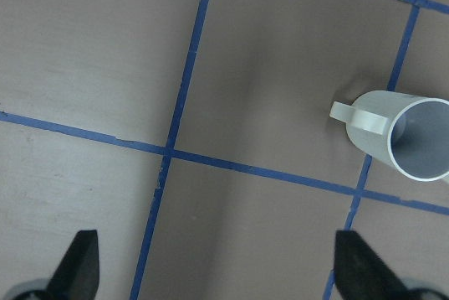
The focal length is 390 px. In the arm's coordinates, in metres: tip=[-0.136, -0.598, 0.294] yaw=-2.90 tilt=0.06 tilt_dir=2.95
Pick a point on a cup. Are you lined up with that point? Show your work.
Cup: pixel (401, 128)
Spot straight below the gripper: (180, 116)
Offset right in the image ≈ 0.266 m
Offset up in the image ≈ -0.018 m
Image right, in the arm's axes = (cos(yaw), sin(yaw)) = (cos(-2.90), sin(-2.90)) = (-0.971, -0.239)
Image up, in the arm's axes = (-sin(yaw), cos(yaw)) = (0.239, -0.971)
Move = offset right × image right + offset up × image up = 0.266 × (-0.971, -0.239) + (-0.018) × (0.239, -0.971) = (-0.263, -0.046) m
Target = tip + move = (-0.136, -0.598) + (-0.263, -0.046) = (-0.399, -0.644) m
Distance to move = √((-0.263)² + (-0.046)²) = 0.267 m
Lined up (within 0.02 m)? 0.267 ≥ 0.02, so no
